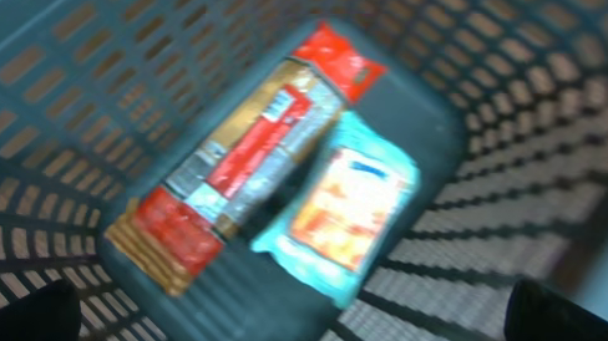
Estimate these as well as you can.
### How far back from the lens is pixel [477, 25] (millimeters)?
339 mm

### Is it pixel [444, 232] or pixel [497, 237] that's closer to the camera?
pixel [497, 237]

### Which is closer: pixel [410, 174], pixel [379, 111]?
pixel [410, 174]

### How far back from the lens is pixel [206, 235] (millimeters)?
359 mm

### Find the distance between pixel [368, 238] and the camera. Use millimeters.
274 mm

